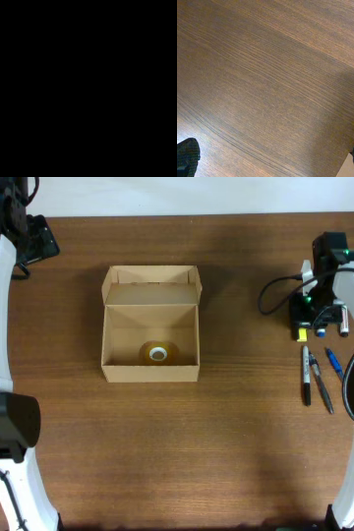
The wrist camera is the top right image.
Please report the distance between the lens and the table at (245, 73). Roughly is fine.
About 37 cm.
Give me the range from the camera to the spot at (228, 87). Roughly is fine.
Around 37 cm.
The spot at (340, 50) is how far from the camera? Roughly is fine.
33 cm.
